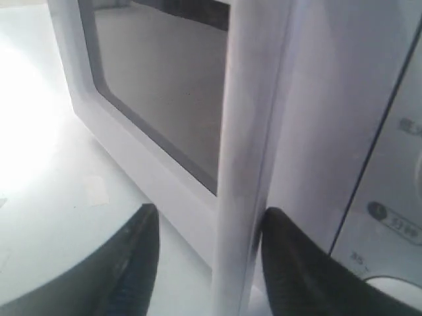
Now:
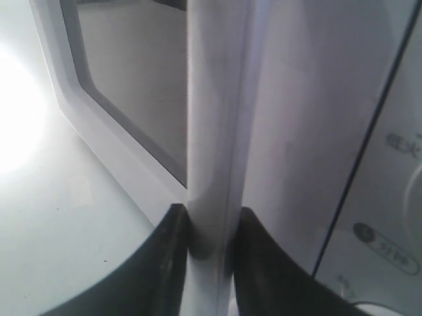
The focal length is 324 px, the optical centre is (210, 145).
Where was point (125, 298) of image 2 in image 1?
on the gripper
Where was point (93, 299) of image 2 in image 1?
on the gripper
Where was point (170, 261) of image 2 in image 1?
on the gripper
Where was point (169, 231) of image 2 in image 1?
on the gripper
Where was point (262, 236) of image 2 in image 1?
on the gripper
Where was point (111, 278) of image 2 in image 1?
on the gripper
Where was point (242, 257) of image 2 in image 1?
on the gripper
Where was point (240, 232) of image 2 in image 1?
on the gripper
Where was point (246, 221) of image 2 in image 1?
on the gripper
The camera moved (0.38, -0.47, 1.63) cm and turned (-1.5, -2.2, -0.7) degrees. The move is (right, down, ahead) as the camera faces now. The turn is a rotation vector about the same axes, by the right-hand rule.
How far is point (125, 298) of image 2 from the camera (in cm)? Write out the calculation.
Match in image 1: it moves with the camera, so can't triangulate
Depth ≈ 6.3 cm
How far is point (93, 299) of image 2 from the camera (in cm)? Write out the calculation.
Match in image 1: it moves with the camera, so can't triangulate
Depth ≈ 6.3 cm
